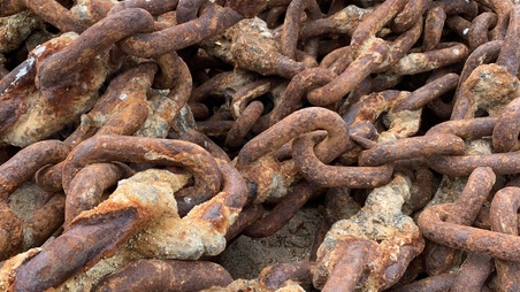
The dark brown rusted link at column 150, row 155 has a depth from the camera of 33.0 inches.
